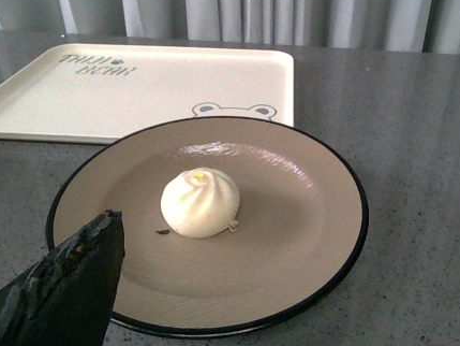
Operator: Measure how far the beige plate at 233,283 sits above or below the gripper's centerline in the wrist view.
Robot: down 16.1 cm
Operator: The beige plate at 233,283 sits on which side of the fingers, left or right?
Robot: left
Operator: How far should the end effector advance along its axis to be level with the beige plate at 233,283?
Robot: 11.7 cm
